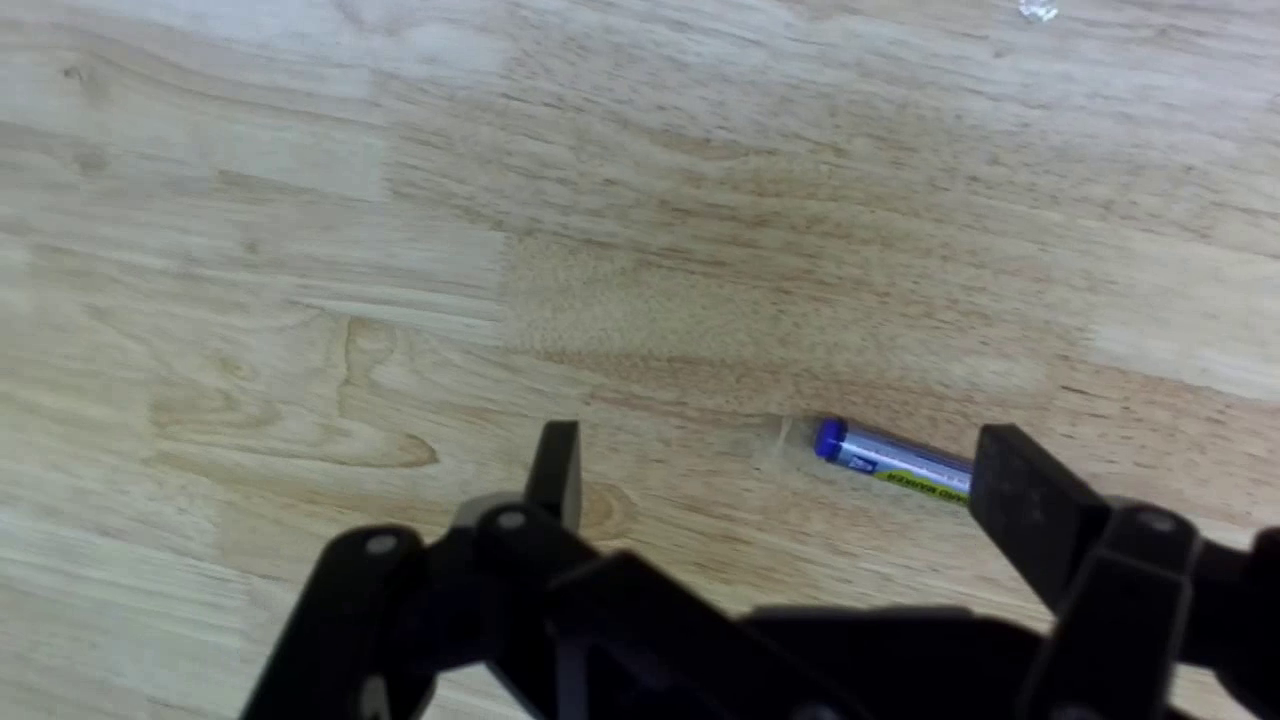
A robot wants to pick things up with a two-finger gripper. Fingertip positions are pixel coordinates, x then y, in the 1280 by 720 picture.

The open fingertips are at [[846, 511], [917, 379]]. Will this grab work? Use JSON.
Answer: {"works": true}

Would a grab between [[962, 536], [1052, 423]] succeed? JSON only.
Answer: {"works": false, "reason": "misses"}

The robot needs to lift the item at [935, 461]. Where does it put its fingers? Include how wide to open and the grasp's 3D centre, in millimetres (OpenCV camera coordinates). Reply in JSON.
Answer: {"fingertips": [[865, 487], [902, 408]], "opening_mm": 38, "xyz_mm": [99, 35, 301]}

